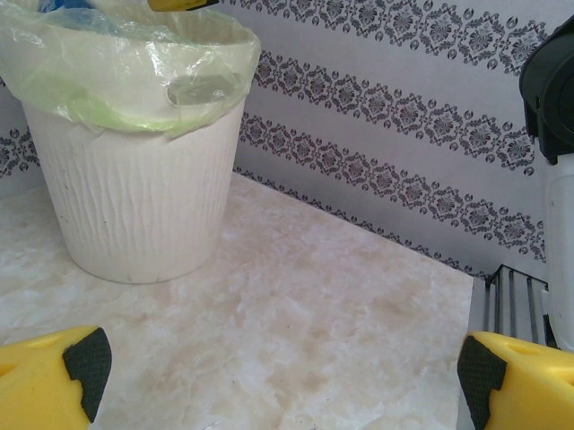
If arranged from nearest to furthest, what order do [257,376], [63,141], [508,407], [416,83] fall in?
1. [508,407]
2. [63,141]
3. [257,376]
4. [416,83]

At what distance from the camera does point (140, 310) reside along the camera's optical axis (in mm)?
427

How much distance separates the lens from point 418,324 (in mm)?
484

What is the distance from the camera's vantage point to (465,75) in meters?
0.545

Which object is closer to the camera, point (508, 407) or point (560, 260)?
point (508, 407)

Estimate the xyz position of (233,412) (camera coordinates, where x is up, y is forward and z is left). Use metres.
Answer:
(-0.192, 0.346, 0.047)

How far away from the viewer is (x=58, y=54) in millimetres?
276

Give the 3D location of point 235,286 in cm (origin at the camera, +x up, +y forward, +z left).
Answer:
(-9.4, 48.7, 6.3)

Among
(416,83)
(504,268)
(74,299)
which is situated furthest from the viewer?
(504,268)

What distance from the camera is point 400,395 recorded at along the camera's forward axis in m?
0.392

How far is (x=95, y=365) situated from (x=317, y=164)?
26.78 inches

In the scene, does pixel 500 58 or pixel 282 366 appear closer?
pixel 282 366

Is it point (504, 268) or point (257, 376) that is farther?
point (504, 268)

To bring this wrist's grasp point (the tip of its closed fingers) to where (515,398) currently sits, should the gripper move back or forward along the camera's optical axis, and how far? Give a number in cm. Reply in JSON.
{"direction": "back", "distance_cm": 2.1}

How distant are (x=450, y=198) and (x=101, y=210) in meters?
0.561

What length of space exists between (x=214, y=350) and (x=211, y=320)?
0.044m

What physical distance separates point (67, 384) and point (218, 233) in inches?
17.34

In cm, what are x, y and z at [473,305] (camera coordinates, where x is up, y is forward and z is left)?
(-13.7, 54.4, -29.9)

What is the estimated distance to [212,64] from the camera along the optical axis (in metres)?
0.319

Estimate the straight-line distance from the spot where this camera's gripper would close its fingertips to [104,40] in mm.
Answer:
285

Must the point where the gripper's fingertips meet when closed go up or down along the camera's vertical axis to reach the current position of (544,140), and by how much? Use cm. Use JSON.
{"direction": "up", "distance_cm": 8.6}

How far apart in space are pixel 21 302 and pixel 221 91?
336 millimetres

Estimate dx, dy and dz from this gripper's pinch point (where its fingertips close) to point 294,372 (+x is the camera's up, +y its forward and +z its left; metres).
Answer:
(-0.139, 0.300, -0.015)

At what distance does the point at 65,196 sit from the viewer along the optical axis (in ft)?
1.267

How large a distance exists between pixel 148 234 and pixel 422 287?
1.354ft

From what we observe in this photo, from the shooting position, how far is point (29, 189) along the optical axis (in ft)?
1.917

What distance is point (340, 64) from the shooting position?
63.2cm
